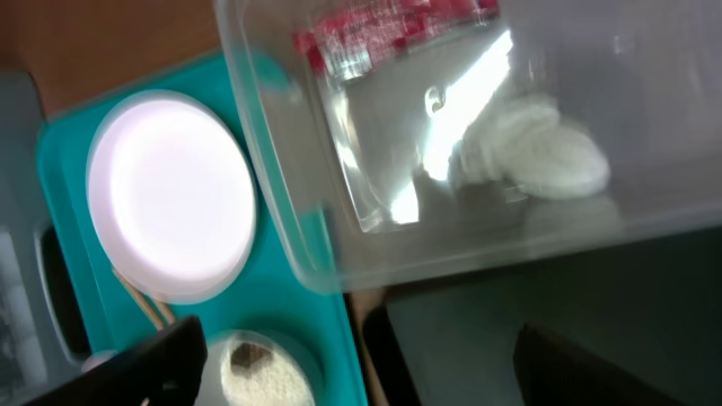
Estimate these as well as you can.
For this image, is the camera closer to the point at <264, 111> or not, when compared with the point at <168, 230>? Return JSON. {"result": true}
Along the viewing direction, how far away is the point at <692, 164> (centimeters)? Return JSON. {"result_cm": 22.9}
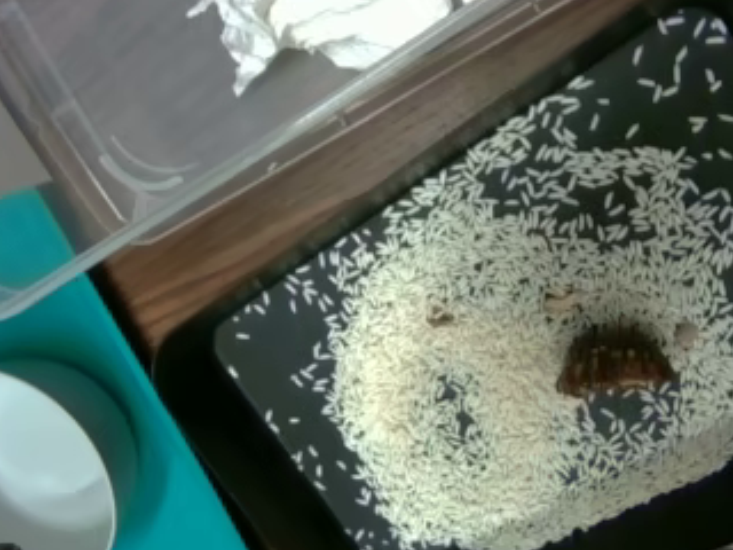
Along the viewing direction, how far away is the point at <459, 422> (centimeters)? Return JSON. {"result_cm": 32.6}
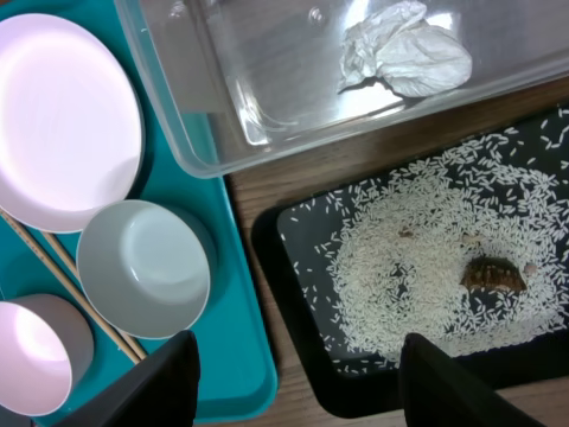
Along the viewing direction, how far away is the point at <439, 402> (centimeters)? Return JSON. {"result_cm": 7.0}
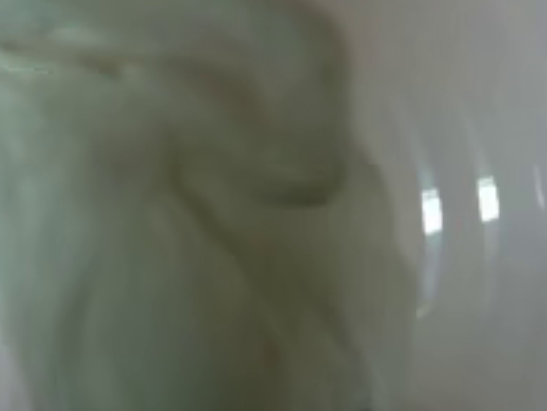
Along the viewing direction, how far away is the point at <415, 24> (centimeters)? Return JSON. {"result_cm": 11.9}
